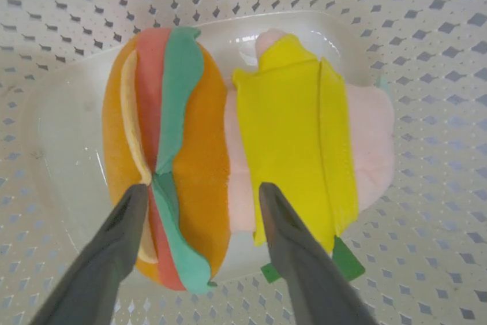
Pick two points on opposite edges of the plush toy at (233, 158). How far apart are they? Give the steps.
Real span ≈ 14.7 cm
Edge pixels: (105, 162), (394, 155)
Span in pixels = √((394 − 105)² + (162 − 155)²) = 289 px
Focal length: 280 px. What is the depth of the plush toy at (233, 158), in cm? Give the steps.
Depth = focal length × real span ÷ span in pixels = 280 × 14.7 ÷ 289 = 14.2 cm
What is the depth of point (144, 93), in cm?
12.8
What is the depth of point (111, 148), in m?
0.142
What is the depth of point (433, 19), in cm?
13.6
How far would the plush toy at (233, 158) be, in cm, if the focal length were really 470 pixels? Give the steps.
Depth = focal length × real span ÷ span in pixels = 470 × 14.7 ÷ 289 = 23.9 cm
